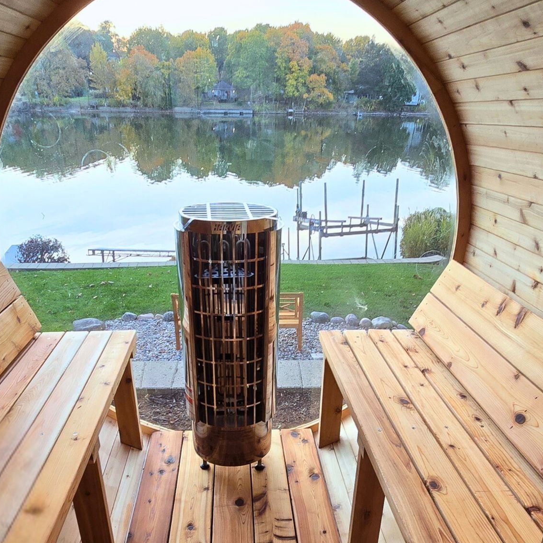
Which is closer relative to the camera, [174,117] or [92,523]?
[92,523]

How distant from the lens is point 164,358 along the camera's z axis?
2723mm

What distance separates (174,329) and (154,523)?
102 cm

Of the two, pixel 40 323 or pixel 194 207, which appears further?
pixel 40 323

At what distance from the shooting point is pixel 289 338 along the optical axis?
2.71 meters

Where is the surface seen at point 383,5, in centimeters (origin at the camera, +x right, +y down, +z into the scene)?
(51, -122, 216)

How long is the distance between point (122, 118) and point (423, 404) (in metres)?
2.02

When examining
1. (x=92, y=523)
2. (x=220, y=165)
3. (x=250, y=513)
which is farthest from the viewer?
(x=220, y=165)

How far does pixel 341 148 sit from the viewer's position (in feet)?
8.26

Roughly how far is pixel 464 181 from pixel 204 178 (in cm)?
136

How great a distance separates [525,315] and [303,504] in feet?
4.34

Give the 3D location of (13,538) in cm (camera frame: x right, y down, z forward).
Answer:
(-69, 72, 118)

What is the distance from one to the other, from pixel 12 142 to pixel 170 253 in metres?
0.98

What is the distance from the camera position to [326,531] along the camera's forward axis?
6.78 ft

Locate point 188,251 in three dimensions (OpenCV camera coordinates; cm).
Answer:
(-34, -8, 186)

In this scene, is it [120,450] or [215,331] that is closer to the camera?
[215,331]

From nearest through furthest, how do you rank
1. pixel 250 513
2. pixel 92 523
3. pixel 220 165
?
1. pixel 92 523
2. pixel 250 513
3. pixel 220 165

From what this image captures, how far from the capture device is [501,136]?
6.74ft

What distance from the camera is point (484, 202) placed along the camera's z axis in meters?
2.32

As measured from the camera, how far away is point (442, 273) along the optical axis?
2.59 m

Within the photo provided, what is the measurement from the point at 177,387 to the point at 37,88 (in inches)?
70.5

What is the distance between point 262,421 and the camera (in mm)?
2184

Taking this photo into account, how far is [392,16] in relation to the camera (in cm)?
218
